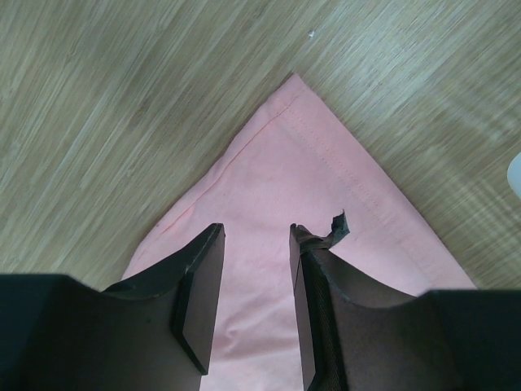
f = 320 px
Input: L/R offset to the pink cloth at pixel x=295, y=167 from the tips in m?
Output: 0.026 m to the right
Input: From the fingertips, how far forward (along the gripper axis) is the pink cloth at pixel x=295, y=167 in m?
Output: 0.072 m
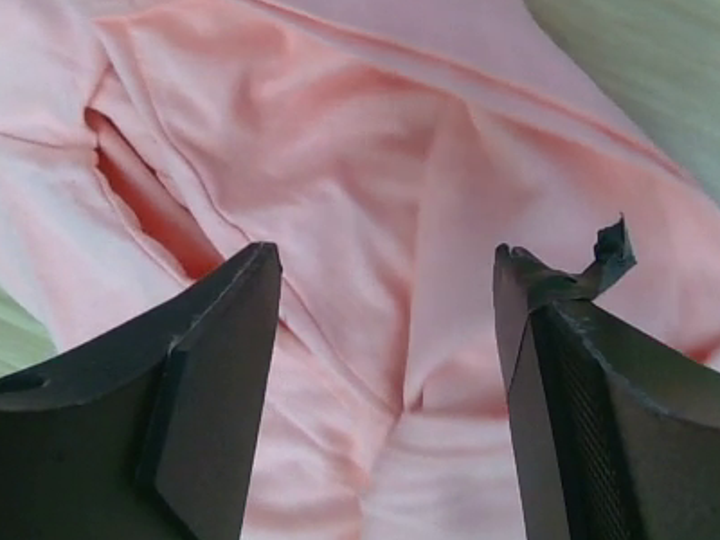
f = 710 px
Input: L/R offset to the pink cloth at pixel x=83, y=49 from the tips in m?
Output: 0.096 m to the left
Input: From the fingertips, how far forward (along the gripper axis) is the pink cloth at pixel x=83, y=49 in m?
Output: 0.089 m
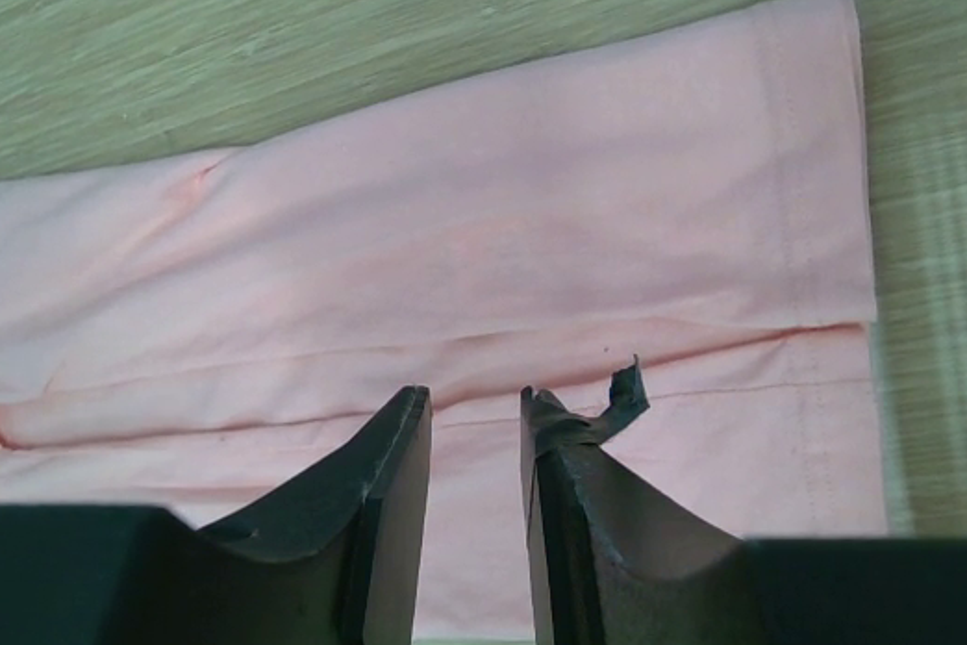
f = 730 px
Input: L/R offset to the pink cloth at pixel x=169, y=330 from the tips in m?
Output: 0.142 m to the left
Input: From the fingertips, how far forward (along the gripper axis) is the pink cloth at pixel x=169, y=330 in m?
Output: 0.124 m
